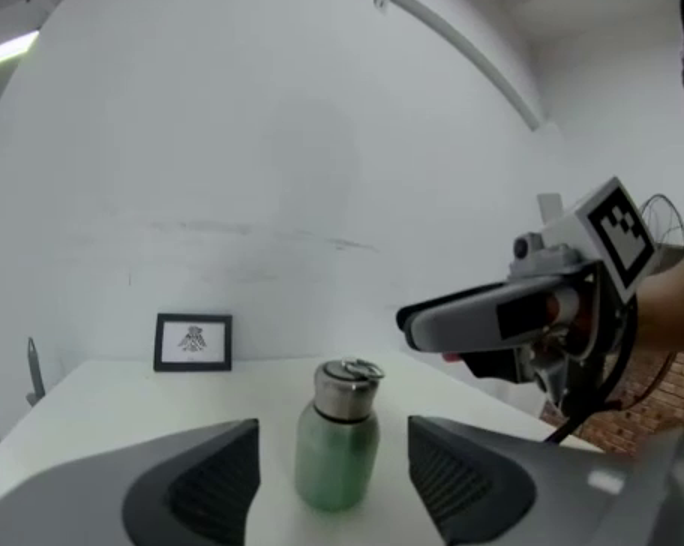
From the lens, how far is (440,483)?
53mm

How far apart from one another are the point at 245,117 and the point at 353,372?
545 millimetres

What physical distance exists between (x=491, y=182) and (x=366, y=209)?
68.3 cm

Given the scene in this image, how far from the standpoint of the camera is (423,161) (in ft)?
2.197

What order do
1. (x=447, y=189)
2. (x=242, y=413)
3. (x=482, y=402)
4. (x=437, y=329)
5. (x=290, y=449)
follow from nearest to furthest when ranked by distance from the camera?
(x=437, y=329), (x=290, y=449), (x=242, y=413), (x=482, y=402), (x=447, y=189)

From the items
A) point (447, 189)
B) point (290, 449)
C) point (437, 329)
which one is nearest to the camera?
point (437, 329)

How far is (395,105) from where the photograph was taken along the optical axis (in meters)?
0.619

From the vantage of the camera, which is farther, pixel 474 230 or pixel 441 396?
pixel 474 230

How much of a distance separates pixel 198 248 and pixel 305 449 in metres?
0.411

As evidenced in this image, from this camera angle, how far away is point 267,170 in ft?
1.515

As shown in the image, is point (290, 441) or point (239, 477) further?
point (290, 441)

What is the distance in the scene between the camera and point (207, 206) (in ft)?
1.342

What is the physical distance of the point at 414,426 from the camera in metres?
0.077

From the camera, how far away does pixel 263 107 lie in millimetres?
450

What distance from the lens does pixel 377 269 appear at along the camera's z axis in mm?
594

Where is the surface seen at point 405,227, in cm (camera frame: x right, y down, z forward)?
(17.9, -13.2, 63.6)

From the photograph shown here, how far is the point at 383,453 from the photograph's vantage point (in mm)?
219

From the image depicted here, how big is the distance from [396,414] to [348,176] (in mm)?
525

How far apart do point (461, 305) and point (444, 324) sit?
1.4 cm

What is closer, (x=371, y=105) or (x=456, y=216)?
(x=371, y=105)

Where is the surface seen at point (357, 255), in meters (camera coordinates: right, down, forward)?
(0.039, -0.043, 0.566)

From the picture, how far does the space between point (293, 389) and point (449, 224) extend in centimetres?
68.6

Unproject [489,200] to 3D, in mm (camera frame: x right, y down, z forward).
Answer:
(609, -319, 856)
